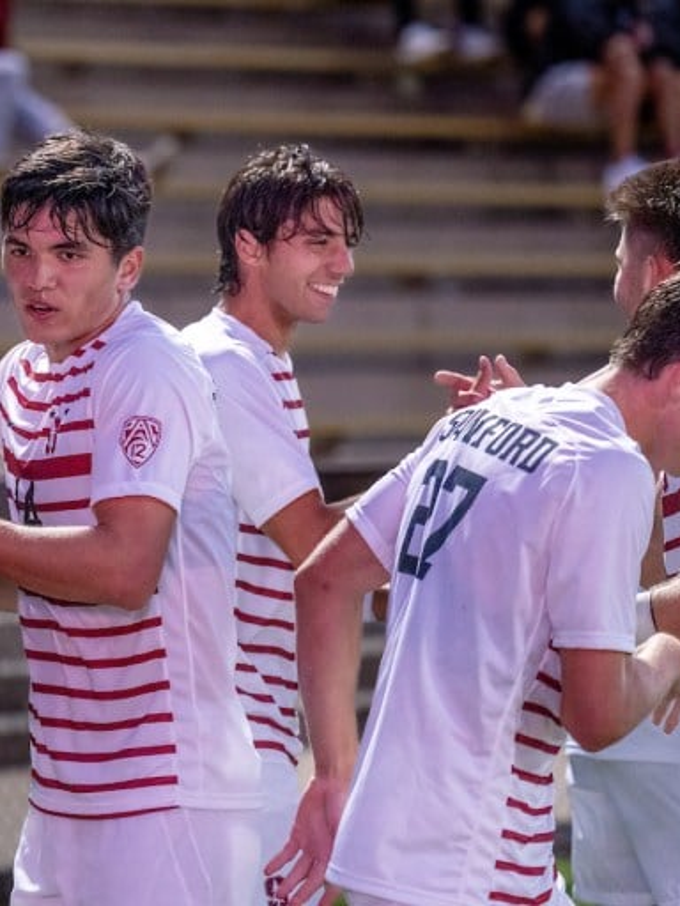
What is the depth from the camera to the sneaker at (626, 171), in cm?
2439.1
